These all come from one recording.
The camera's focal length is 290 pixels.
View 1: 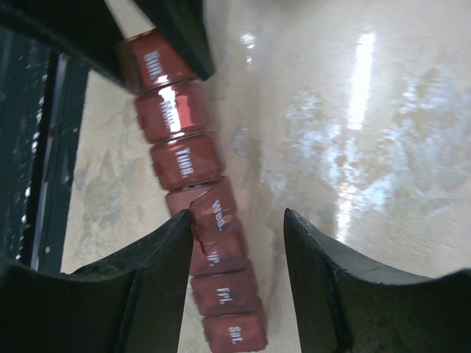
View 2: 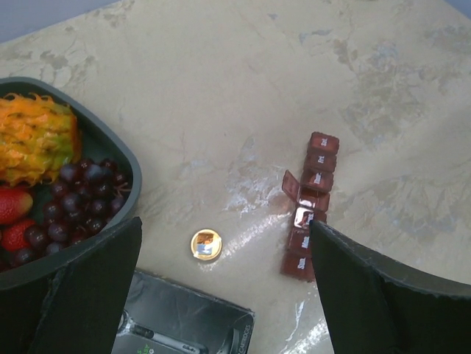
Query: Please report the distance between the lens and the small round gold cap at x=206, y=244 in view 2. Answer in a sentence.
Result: The depth is 339 millimetres.
